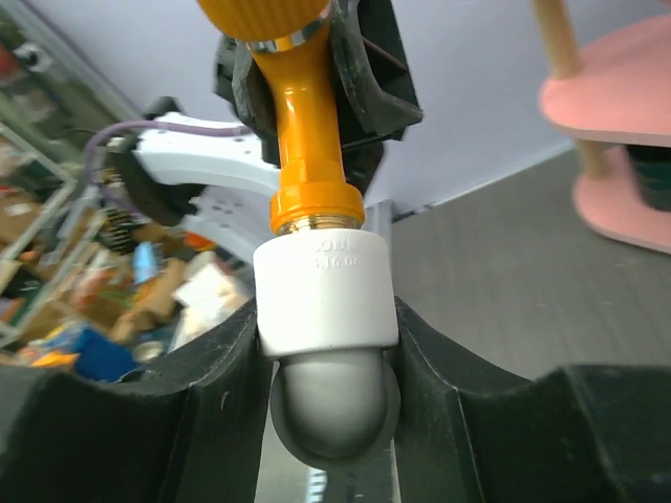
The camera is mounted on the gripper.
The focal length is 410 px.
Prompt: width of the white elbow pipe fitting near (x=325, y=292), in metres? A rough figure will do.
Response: 0.03 m

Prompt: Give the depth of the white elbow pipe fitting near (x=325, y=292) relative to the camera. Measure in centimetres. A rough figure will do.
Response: 10 cm

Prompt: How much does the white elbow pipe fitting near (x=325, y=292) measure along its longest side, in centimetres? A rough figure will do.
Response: 6 cm

